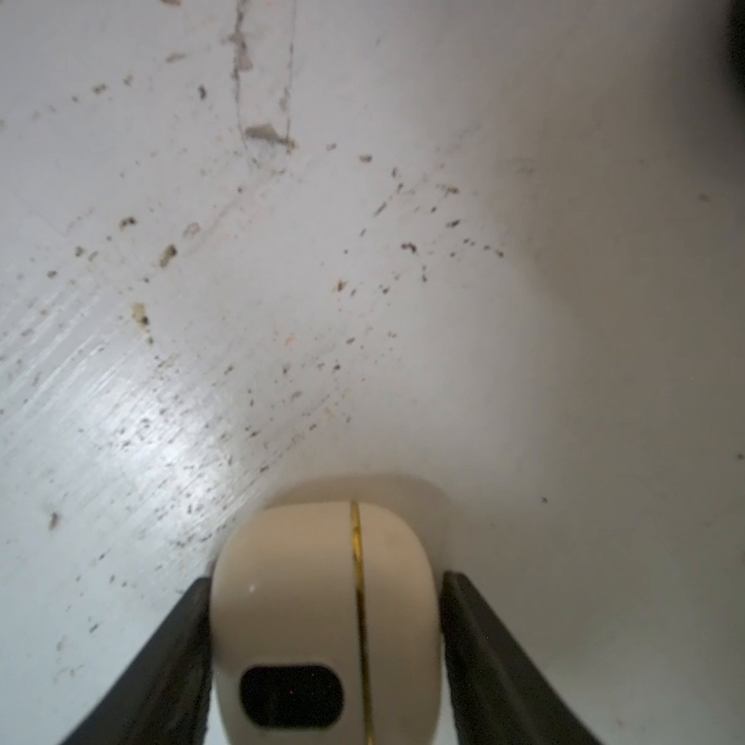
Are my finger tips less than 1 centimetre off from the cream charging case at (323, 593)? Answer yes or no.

no

